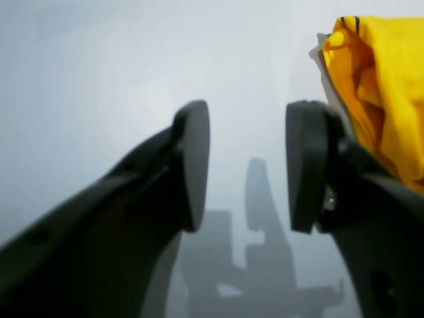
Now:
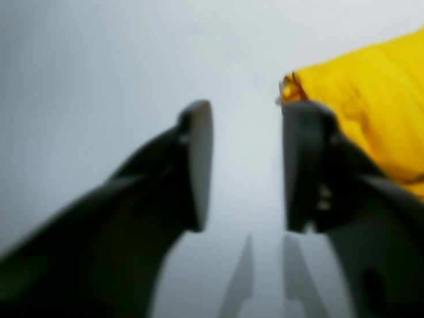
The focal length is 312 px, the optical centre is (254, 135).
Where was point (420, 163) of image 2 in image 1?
hidden
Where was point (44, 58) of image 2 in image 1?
out of view
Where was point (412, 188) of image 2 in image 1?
hidden
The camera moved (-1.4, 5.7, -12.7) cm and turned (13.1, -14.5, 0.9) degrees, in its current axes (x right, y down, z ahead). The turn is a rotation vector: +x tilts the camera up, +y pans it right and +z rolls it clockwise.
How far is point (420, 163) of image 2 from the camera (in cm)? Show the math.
Match in image 1: hidden, so can't triangulate
Depth: about 29.4 cm
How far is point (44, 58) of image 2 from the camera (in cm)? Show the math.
Match in image 1: out of view, so can't triangulate
Depth: about 28.1 cm
